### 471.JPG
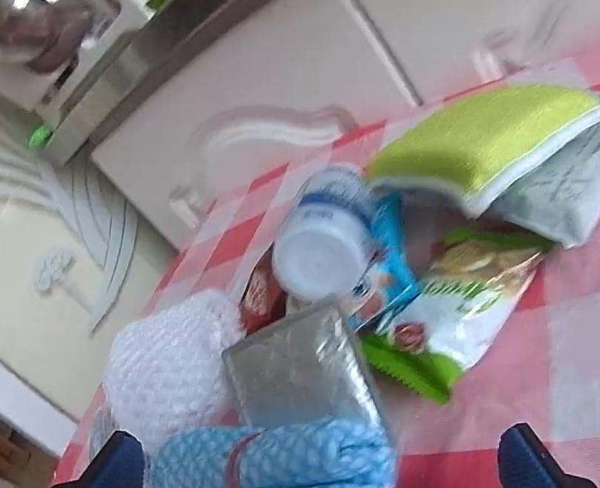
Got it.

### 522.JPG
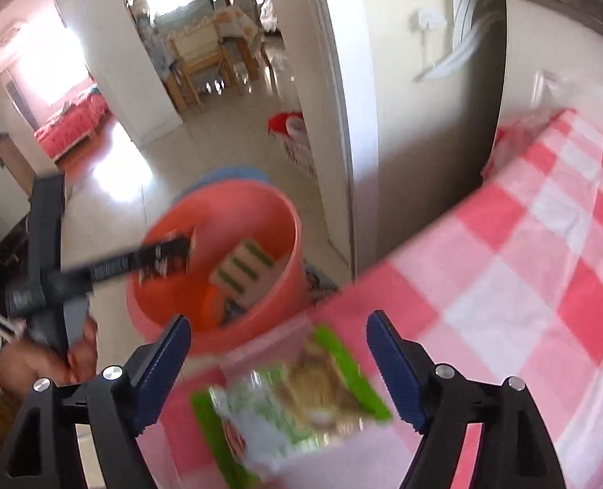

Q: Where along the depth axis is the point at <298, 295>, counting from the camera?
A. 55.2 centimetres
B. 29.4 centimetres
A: B.
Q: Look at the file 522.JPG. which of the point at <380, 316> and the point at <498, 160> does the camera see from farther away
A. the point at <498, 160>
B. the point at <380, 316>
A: A.
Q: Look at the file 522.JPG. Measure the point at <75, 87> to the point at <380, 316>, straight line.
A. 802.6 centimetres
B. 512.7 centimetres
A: B.
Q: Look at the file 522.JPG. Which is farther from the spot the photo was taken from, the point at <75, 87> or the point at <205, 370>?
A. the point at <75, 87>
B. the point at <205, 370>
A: A.
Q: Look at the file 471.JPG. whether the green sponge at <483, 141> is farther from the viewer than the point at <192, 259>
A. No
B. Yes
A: A.
